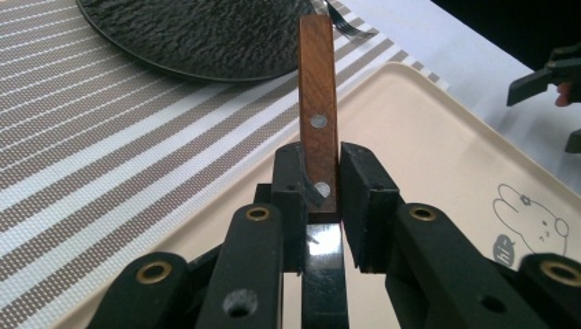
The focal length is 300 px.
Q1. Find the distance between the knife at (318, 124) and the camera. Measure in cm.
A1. ~10.1 centimeters.

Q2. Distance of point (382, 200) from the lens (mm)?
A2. ~75 millimeters.

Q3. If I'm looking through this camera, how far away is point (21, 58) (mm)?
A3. ~206 millimeters.

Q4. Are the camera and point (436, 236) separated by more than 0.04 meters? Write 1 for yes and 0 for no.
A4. 1

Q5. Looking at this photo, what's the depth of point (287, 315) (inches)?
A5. ~6.6 inches.

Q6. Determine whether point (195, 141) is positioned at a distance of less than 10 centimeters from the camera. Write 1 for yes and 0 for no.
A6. 0

